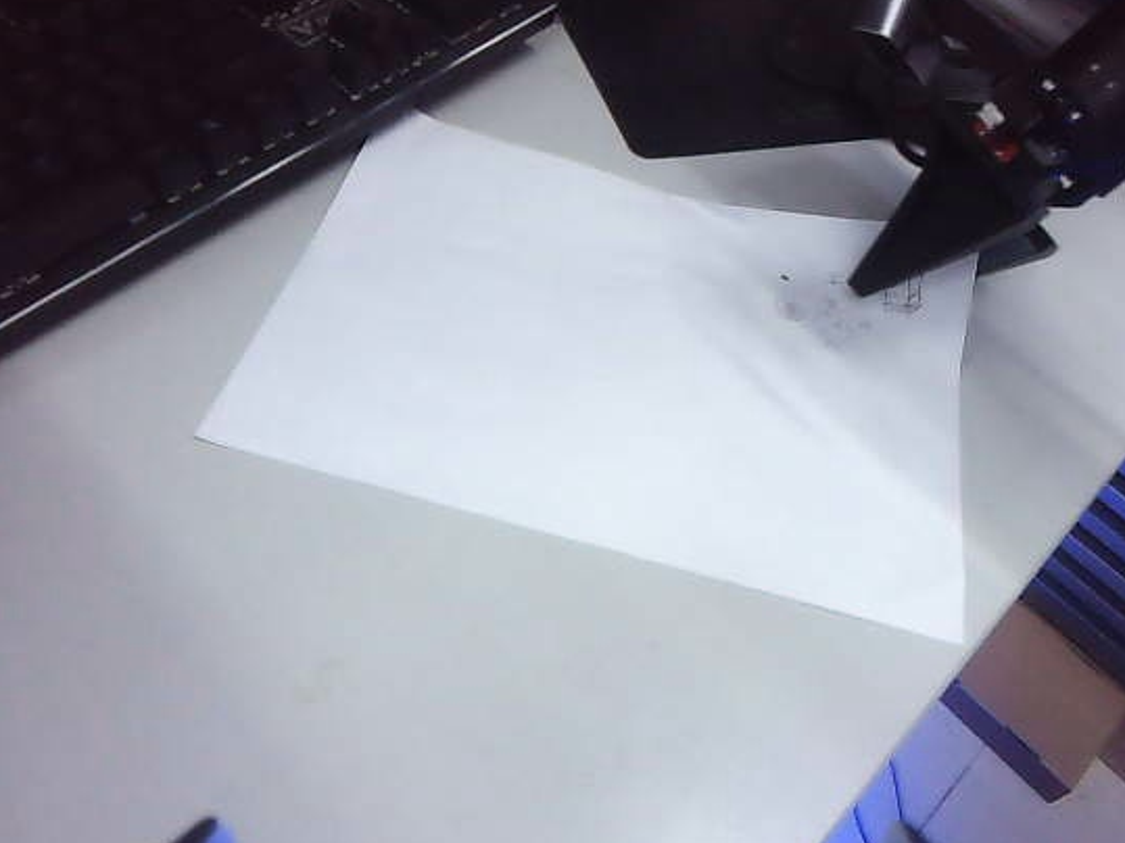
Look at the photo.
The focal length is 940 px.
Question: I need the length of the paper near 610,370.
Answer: ~29.4 cm

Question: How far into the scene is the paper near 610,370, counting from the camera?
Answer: ~40.2 cm

